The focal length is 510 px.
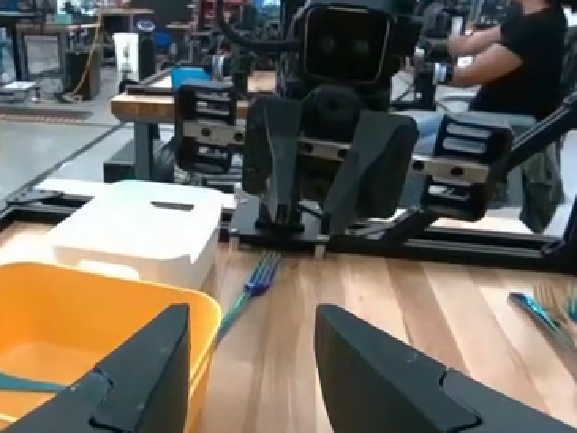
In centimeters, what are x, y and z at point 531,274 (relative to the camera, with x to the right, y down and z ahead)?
(29.0, 7.1, 66.6)

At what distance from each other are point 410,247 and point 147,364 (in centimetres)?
62.0

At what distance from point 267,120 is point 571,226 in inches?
20.63

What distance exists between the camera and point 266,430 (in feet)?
1.223

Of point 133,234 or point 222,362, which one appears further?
point 133,234

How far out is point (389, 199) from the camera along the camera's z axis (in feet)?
0.951

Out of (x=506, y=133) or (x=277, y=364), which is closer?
(x=506, y=133)

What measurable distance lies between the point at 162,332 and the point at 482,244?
67.8cm

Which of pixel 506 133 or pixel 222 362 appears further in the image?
pixel 222 362

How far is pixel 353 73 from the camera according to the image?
0.973ft

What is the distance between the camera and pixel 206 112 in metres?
0.309

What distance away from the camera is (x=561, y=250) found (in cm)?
66.7

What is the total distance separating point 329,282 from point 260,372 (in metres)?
0.185

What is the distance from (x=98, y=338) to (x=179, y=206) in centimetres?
20.8

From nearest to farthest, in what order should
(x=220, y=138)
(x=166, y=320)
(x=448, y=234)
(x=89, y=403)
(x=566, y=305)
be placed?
(x=89, y=403)
(x=166, y=320)
(x=220, y=138)
(x=566, y=305)
(x=448, y=234)

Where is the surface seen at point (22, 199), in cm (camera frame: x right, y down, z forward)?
(-38.1, -2.5, 68.9)

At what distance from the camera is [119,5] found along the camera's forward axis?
4837 mm

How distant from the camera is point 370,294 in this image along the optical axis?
1.894 ft

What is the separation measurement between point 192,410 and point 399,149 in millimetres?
214

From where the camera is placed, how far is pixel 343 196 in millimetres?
255

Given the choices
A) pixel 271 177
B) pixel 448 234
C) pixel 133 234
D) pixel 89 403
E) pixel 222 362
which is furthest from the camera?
pixel 448 234

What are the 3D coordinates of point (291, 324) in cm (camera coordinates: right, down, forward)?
(0.1, 10.7, 50.6)

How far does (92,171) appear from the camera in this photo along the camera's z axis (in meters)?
3.356
